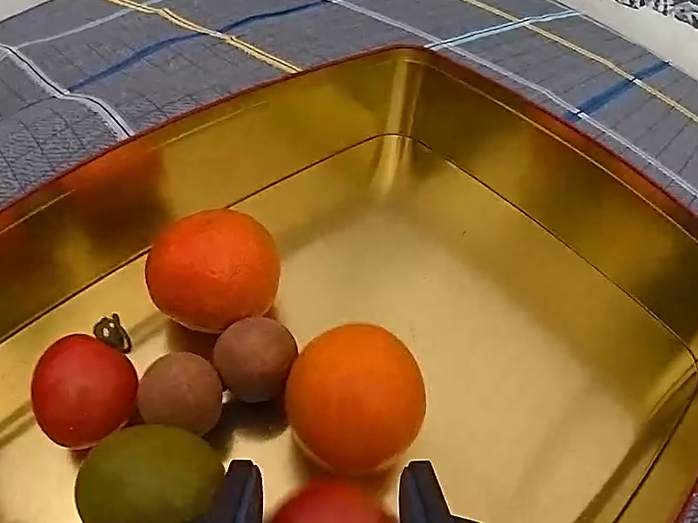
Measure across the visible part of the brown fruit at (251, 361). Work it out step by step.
Actual size ~ 2.2 cm
Endpoints: (224, 382), (291, 334)
Size in the image = sqrt((291 - 224)**2 + (382 - 334)**2) = 82 px
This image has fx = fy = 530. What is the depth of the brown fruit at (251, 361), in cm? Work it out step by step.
Distance = focal length * actual size / size in the image = 530 * 2.2 / 82 = 14.2 cm
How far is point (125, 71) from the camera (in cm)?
27.1
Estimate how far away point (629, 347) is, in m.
0.173
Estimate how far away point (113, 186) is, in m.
0.155
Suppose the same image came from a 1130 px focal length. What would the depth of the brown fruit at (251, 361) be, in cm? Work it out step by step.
Distance = focal length * actual size / size in the image = 1130 * 2.2 / 82 = 30.3 cm
